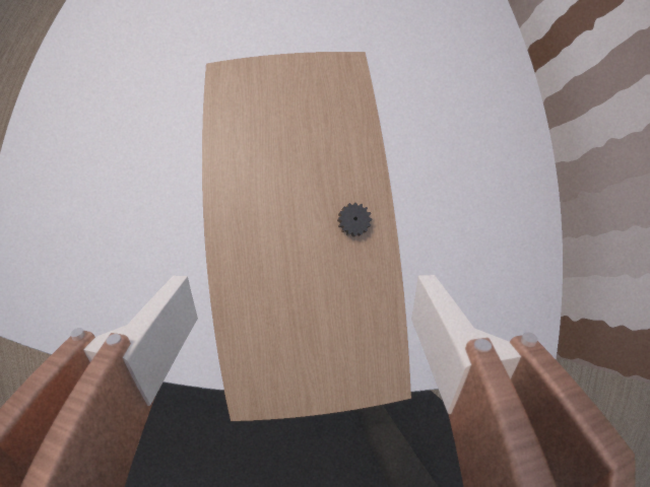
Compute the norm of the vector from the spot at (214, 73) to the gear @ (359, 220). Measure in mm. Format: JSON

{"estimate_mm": 335}

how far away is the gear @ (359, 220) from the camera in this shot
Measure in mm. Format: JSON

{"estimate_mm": 407}

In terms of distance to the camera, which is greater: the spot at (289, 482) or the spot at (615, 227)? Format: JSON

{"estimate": "spot at (289, 482)"}

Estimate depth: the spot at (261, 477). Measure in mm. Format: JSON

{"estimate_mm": 490}

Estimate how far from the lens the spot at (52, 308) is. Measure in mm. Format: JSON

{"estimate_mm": 369}

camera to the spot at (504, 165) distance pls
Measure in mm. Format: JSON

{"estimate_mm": 460}

